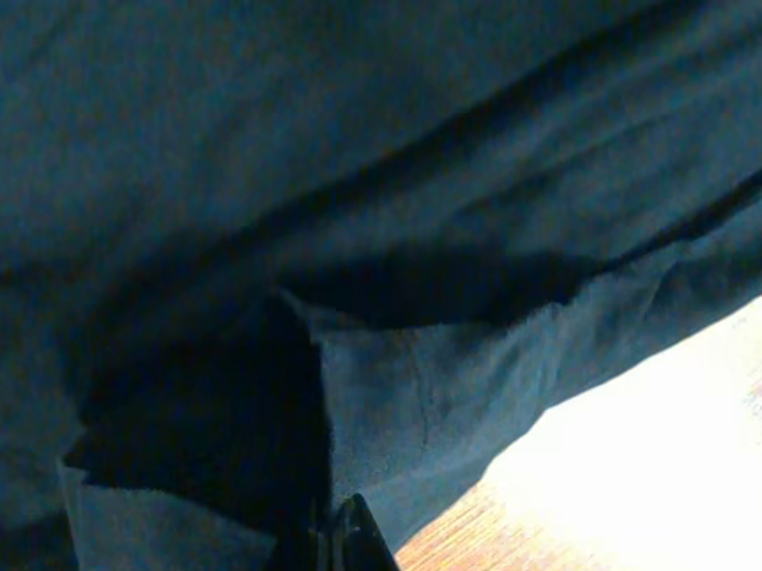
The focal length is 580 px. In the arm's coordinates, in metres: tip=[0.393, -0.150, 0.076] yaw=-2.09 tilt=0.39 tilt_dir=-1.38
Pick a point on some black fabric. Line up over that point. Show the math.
Black fabric: pixel (216, 250)
Where the gripper would land: (258, 390)
Offset right in the image ~ -0.009 m
Offset up in the image ~ 0.038 m
Image right, in the arm's axes = (cos(yaw), sin(yaw)) = (cos(-2.09), sin(-2.09)) = (-0.496, -0.868)
Image up, in the arm's axes = (-sin(yaw), cos(yaw)) = (0.868, -0.496)
Move = offset right * image right + offset up * image up = -0.009 * (-0.496, -0.868) + 0.038 * (0.868, -0.496) = (0.037, -0.011) m
New position = tip + move = (0.393, -0.150) + (0.037, -0.011) = (0.430, -0.161) m
Distance to move = sqrt(0.037**2 + (-0.011)**2) = 0.039 m
Lined up before moving (within 0.02 m)? 0.039 >= 0.02, so no
